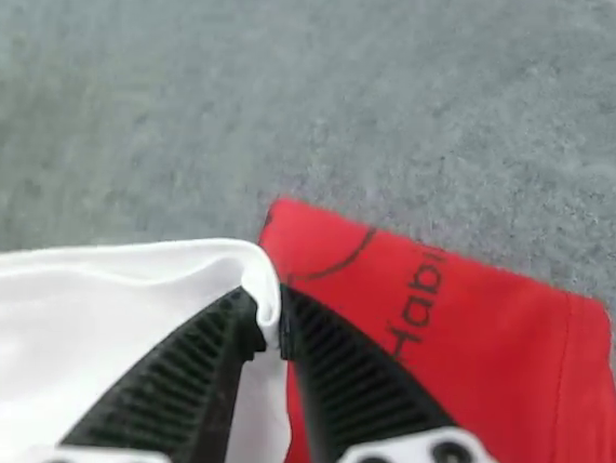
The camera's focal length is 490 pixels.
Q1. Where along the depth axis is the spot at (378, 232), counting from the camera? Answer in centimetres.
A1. 22.0 cm

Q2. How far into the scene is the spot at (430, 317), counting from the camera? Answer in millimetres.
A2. 212 mm

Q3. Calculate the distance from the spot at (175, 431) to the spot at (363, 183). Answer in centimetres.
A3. 18.1 cm

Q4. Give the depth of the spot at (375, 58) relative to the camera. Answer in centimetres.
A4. 28.0 cm

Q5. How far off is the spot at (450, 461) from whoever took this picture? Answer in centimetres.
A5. 7.8 cm

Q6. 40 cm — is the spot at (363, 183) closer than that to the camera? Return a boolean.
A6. True

